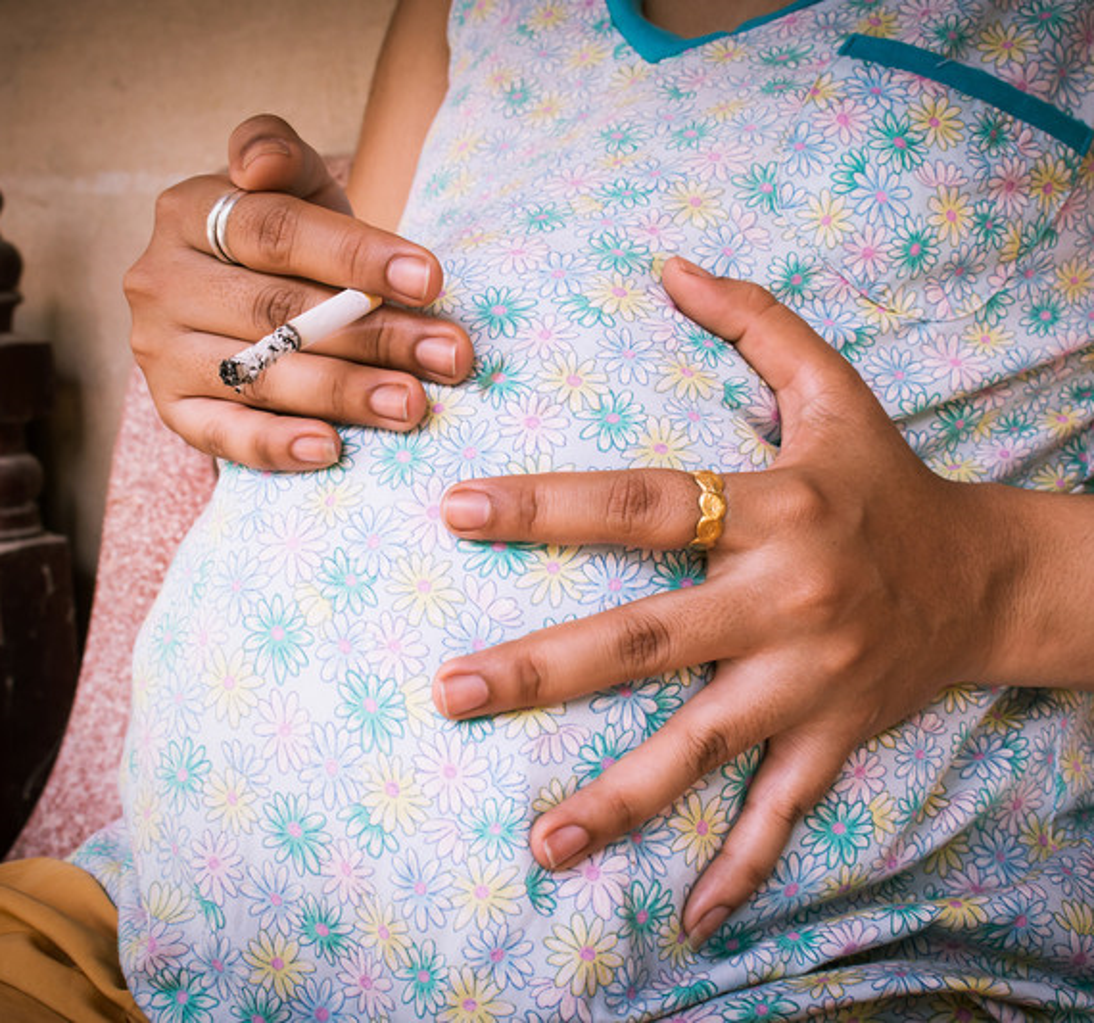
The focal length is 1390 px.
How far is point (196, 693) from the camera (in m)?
0.393
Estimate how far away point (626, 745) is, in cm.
36.6
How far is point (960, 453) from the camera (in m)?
0.414
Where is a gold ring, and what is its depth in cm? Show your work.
Position in the image: (709, 509)
Edges: (707, 549), (711, 473)
Span in the image = sqrt((711 - 707)^2 + (549 - 473)^2) = 76 px
True span: about 2.0 cm
Distance from the camera = focal length * true span / span in the image = 1390 * 2.0 / 76 = 36.6 cm
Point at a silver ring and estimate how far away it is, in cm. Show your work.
Position in the image: (221, 225)
Edges: (219, 260), (225, 192)
Span in the image = sqrt((225 - 219)^2 + (260 - 192)^2) = 68 px
True span: about 2.0 cm
Distance from the camera = focal length * true span / span in the image = 1390 * 2.0 / 68 = 40.9 cm
